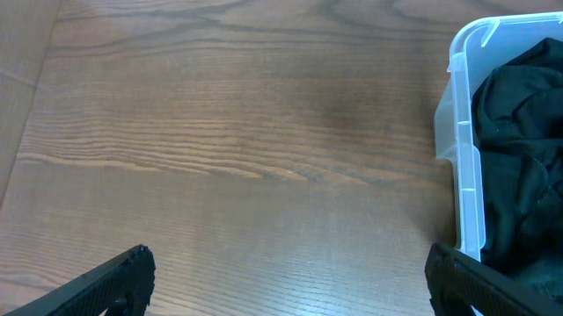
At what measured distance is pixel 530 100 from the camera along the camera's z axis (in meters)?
0.25

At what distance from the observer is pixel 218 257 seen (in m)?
0.37

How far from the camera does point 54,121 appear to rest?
0.49 meters

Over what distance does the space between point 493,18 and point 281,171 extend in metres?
0.26

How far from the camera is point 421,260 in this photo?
315 mm

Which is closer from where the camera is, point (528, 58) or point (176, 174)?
point (528, 58)

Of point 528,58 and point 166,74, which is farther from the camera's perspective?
point 166,74

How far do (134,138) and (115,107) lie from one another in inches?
2.80

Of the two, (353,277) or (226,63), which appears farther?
(226,63)

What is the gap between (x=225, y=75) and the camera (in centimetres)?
42.8

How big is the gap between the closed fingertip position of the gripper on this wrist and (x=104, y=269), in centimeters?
5.1

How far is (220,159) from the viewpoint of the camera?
0.40 metres

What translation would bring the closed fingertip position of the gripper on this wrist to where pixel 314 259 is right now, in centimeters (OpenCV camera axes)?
(3.8, 8.8, 24.7)

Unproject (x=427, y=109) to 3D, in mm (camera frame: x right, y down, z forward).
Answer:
(175, -60, 348)

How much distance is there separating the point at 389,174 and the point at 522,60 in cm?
16.5

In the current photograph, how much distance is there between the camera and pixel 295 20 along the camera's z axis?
42.0 centimetres

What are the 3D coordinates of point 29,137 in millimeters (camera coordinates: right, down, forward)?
(-450, -38, 500)

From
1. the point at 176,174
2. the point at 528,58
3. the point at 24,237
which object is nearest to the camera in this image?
the point at 528,58

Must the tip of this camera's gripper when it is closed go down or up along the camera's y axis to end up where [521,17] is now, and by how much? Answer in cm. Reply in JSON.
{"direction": "up", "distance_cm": 14.4}

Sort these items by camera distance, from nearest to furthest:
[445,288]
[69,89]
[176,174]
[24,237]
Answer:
[445,288] → [176,174] → [24,237] → [69,89]

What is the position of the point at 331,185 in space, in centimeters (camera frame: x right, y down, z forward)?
(5.9, 3.4, 35.6)

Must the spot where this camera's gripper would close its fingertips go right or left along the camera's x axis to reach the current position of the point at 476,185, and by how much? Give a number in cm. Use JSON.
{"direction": "right", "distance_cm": 13.9}

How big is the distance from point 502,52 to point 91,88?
0.58 meters

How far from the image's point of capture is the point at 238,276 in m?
0.36

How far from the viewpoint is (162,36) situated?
47.4 cm

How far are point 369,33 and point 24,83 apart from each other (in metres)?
0.60

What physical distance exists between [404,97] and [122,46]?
46.6 cm
